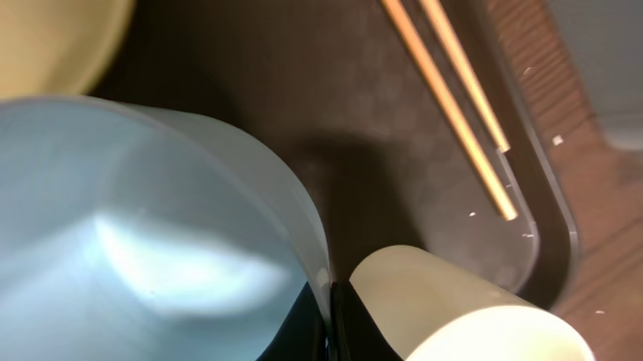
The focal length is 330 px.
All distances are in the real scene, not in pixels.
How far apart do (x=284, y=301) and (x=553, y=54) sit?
0.189 metres

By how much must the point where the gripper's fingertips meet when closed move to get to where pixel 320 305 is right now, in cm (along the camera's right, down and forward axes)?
(0.0, -0.5, -2.0)

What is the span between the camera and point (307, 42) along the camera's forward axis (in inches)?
6.03

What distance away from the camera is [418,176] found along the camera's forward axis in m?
0.173

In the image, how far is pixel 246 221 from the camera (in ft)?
0.406

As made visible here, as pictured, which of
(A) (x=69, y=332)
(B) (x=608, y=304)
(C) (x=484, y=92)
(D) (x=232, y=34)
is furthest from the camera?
(B) (x=608, y=304)

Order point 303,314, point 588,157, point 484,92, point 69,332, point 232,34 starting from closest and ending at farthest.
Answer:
1. point 303,314
2. point 69,332
3. point 232,34
4. point 484,92
5. point 588,157

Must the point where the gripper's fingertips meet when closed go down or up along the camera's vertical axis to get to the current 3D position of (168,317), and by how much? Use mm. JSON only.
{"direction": "down", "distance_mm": 23}

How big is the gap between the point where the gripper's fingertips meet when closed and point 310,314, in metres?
0.025

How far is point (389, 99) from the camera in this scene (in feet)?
0.538

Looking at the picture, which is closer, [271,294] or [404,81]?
[271,294]

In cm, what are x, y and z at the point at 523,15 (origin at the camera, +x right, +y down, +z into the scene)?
(10.5, -8.7, 17.0)

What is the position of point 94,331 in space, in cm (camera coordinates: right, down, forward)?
(-8.8, 5.7, 12.3)

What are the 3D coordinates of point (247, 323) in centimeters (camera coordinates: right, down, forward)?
(-3.2, 5.9, 13.5)

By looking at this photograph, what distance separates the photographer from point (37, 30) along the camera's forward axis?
0.431ft

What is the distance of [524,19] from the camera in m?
0.170

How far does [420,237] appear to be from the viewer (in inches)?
7.02

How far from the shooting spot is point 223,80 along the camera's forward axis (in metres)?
0.150

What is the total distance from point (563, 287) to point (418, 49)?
0.505 feet

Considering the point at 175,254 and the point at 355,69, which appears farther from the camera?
the point at 355,69

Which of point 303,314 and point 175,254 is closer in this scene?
point 303,314

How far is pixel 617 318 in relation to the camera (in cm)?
21.3

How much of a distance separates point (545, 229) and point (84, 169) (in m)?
0.225

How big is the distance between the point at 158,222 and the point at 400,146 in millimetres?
117

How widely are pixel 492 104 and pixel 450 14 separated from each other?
0.167ft

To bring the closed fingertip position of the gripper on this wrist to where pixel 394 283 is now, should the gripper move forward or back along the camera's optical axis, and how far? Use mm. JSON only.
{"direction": "forward", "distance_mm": 39}

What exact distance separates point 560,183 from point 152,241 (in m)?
0.208
